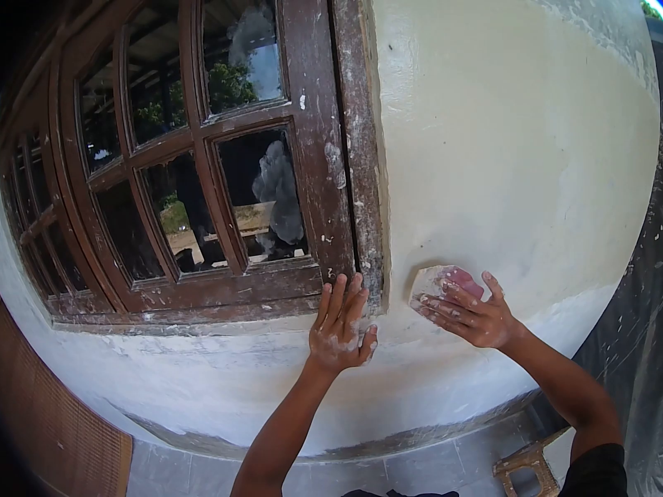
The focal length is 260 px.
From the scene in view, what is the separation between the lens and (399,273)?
1.161 ft

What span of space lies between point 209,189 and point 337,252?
204 mm

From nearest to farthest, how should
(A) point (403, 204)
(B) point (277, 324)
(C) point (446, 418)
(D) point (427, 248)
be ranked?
(A) point (403, 204), (D) point (427, 248), (B) point (277, 324), (C) point (446, 418)

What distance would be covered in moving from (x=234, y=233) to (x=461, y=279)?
0.322m

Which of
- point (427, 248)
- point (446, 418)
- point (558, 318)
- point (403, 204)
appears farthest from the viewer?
point (446, 418)

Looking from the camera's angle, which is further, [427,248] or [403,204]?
[427,248]

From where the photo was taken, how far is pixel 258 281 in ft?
1.273

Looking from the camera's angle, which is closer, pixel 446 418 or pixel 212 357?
pixel 212 357

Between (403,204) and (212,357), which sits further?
(212,357)

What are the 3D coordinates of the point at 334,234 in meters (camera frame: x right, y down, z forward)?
(0.005, -0.020, 0.355)

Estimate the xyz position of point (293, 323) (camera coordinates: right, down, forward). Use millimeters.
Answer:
(-66, 126, 414)

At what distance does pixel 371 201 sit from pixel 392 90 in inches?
5.83

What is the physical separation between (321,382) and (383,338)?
14.1 cm

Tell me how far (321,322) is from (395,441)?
0.902m

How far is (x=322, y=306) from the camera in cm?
37.0

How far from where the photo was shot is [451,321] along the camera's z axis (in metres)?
0.313

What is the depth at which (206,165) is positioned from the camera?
11.55 inches

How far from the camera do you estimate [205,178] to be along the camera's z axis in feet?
0.998

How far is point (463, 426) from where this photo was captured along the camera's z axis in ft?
2.832

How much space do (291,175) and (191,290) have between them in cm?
26.7

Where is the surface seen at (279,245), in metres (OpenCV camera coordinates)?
(-0.077, -0.005, 0.375)

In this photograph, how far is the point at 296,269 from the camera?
0.383m

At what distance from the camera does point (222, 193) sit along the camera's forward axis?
323mm
